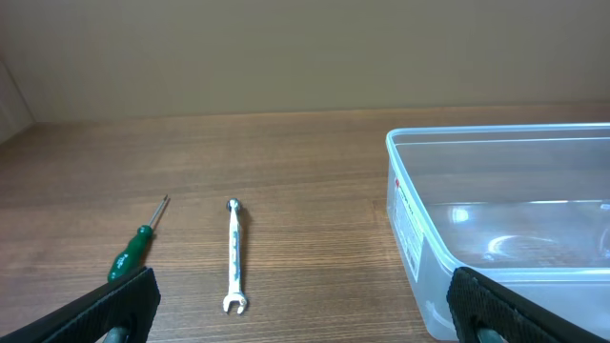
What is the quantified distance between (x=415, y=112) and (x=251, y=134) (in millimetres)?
315

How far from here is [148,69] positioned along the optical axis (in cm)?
56.6

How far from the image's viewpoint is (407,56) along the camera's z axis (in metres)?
0.569

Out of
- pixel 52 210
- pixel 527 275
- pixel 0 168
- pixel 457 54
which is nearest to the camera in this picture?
pixel 527 275

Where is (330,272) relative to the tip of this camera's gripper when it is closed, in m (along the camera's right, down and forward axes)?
(0.024, 0.061, 0.200)

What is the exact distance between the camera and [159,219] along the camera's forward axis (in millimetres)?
365

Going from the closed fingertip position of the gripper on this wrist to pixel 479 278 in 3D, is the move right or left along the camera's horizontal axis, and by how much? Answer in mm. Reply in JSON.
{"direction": "right", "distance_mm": 47}

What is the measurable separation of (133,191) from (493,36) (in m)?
0.647

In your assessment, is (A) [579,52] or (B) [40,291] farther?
(A) [579,52]

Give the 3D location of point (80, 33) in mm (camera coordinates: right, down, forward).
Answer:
(-393, -241, 532)

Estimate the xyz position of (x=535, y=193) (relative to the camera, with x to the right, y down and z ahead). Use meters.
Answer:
(0.272, 0.025, 0.364)

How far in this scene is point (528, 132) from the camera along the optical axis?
32.5cm

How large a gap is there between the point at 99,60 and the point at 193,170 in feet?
1.011

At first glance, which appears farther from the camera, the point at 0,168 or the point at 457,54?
the point at 457,54

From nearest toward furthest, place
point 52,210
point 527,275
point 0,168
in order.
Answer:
point 527,275 < point 52,210 < point 0,168

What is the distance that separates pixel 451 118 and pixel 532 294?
44.0cm

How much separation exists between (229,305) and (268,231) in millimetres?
95

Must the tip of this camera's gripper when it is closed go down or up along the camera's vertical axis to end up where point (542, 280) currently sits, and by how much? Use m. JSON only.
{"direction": "down", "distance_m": 0.029}

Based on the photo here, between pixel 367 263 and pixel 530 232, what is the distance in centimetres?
18.5

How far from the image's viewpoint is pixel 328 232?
33.9 centimetres

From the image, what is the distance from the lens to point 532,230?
33.2 centimetres

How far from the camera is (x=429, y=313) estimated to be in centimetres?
23.9

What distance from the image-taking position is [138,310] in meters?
0.085

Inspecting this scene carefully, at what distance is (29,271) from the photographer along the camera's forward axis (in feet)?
1.003

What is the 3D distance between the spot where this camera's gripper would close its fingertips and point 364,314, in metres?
0.192

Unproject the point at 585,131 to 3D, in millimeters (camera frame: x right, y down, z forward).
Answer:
(299, -44, 327)

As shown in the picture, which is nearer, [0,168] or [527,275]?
[527,275]
